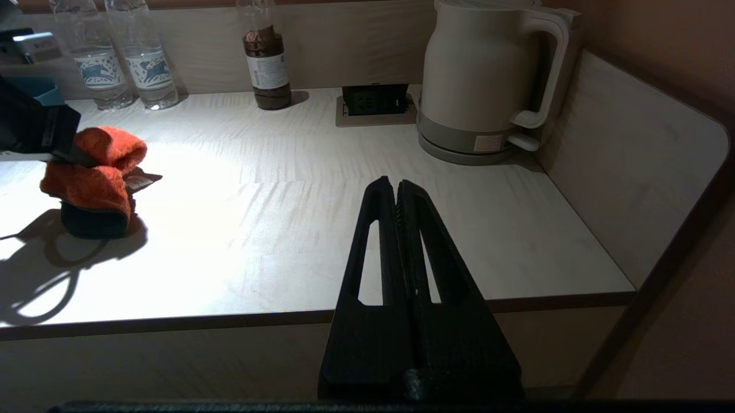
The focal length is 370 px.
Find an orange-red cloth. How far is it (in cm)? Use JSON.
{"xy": [90, 187], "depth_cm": 38.3}
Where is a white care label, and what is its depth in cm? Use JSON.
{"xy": [269, 76], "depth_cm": 61.7}
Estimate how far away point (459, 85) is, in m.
0.44
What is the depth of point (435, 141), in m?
0.50
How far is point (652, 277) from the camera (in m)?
0.31
